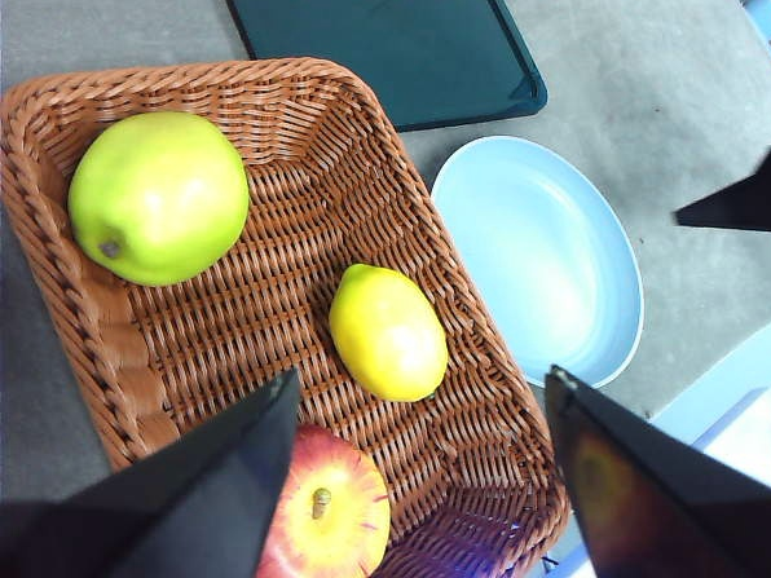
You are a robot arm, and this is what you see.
**depth from camera for the yellow lemon
Measure in inches.**
11.6 inches

**In the hand cam, gripper up or down to aim squarely at the red-yellow apple near (325, 519)?**
Down

**Which way is the red-yellow apple near (325, 519), left or right of the gripper jaws?**
Left

**teleop check: sideways distance from claw to the flat black tray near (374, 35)? Measure in inches.**
1.5 inches to the left

**Check the wrist cam and decide if the hand goes up or down to aim at the flat black tray.**
Up

**According to the camera on the gripper, do we move up or down to point at the green apple near (159, 198)?**
Up

**Is the gap between the fingertips and the brown wicker basket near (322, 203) smaller than 6 inches?**
No

**what's the side-to-side gap from the fingers to the yellow lemon
Measure in inches.**
0.7 inches to the left

